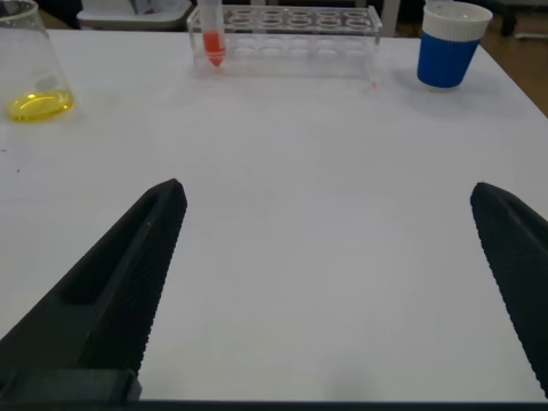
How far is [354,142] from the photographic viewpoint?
1.285 feet

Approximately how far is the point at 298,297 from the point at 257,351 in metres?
0.05

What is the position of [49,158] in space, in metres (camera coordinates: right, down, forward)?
(-0.224, -0.047, 0.386)

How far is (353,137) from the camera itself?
0.40 metres

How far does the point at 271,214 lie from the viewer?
12.52 inches

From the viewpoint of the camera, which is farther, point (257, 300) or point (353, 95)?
point (353, 95)

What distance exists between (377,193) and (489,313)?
135mm

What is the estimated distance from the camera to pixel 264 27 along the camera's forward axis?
475 mm

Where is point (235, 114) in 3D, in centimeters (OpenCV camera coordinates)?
(-4.4, -10.6, 43.9)

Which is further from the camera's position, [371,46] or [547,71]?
[547,71]

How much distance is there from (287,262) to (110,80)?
15.24 inches

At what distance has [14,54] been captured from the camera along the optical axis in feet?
1.26

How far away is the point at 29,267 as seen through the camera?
28.5 centimetres

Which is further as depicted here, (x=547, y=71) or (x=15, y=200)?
(x=547, y=71)

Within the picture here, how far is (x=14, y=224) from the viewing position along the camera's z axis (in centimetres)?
31.9

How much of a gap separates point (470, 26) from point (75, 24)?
2675 millimetres

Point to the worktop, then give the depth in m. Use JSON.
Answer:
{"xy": [315, 206], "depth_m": 0.323}

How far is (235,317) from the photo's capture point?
0.25m
